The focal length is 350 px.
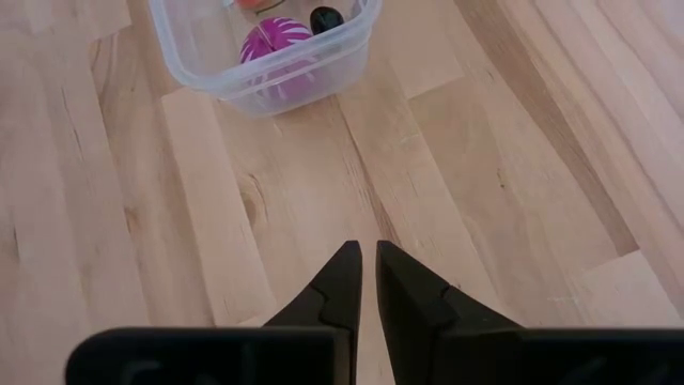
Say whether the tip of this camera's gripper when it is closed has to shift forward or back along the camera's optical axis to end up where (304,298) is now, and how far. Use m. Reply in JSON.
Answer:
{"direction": "back", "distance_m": 0.040}

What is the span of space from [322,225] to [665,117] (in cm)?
24.4

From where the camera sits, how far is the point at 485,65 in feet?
0.83

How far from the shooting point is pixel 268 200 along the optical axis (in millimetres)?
256

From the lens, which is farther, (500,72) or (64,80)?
(64,80)

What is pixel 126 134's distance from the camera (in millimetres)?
281

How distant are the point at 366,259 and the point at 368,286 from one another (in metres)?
0.02

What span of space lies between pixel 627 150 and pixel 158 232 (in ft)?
1.11

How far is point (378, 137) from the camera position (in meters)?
0.25

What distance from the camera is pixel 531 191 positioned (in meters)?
0.23

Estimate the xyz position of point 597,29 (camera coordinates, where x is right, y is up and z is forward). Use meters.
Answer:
(0.186, 0.120, 0.249)

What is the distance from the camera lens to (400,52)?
0.869 feet

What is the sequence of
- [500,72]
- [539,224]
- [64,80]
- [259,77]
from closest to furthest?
1. [259,77]
2. [539,224]
3. [500,72]
4. [64,80]

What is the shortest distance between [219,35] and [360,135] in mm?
148

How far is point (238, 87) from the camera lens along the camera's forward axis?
0.19m

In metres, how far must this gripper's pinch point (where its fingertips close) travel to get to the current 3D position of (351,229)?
0.14

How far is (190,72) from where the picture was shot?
0.20 m

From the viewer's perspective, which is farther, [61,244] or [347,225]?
[61,244]

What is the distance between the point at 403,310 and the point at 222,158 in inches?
8.68

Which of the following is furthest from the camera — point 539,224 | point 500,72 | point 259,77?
point 500,72

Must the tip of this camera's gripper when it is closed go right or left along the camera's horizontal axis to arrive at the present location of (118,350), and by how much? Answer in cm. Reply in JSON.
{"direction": "left", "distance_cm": 3.3}

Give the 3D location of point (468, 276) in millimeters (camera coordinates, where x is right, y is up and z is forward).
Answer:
(84, -53, 229)

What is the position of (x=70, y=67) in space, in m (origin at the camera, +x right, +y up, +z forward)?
(-0.238, 0.112, 0.301)

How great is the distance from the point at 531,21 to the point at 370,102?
0.13 metres

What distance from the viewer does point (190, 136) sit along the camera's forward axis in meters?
0.27

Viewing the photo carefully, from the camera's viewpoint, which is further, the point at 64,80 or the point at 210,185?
the point at 64,80

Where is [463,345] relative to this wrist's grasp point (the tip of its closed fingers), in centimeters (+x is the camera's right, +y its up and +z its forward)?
(0.8, -0.5, -5.6)
